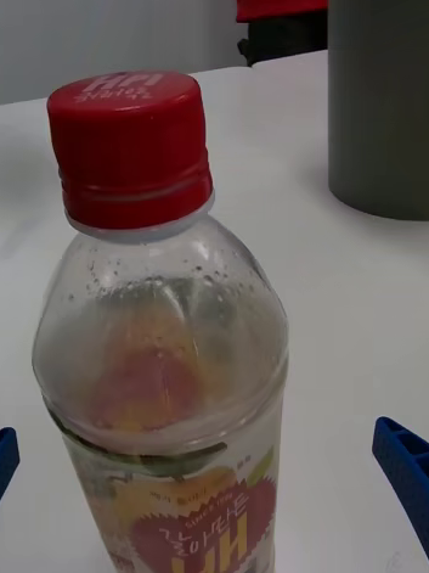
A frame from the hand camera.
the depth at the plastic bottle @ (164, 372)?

It's 0.098 metres away.

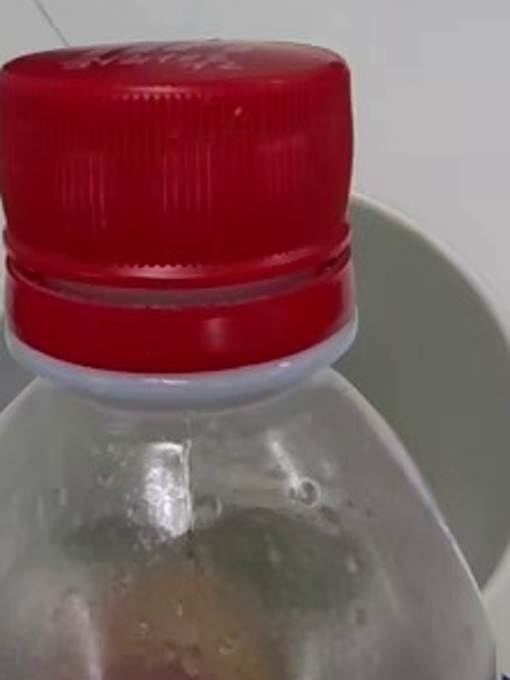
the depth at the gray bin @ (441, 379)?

It's 0.386 metres away.

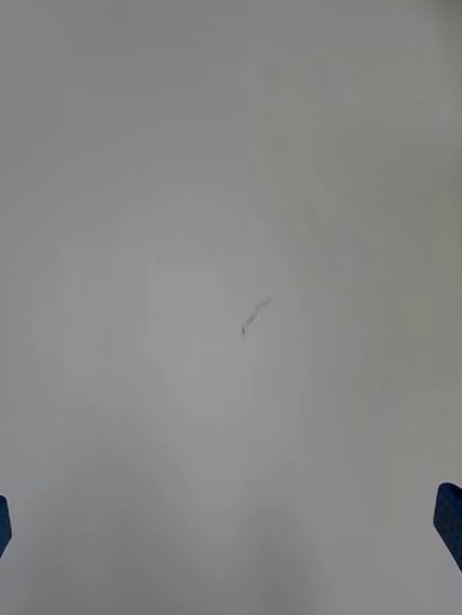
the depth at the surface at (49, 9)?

It's 0.388 metres away.

